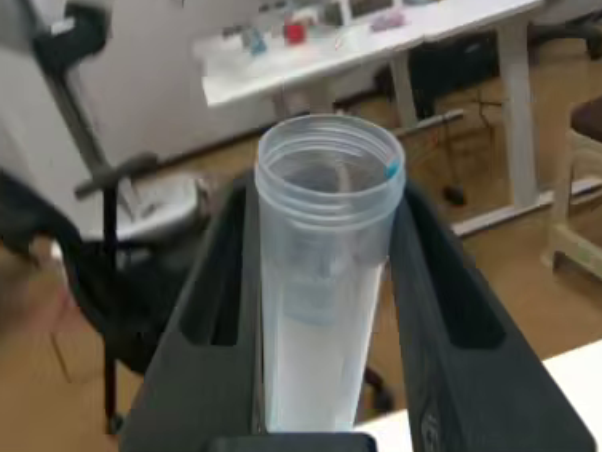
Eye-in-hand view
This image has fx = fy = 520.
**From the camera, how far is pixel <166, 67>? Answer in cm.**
~285.7 cm

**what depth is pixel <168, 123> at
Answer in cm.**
~302.0 cm

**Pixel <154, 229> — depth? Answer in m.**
~1.764 m

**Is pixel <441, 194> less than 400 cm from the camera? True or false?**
true

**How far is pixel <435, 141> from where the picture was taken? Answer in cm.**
~243.2 cm

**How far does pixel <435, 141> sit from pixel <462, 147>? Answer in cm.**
~16.4 cm

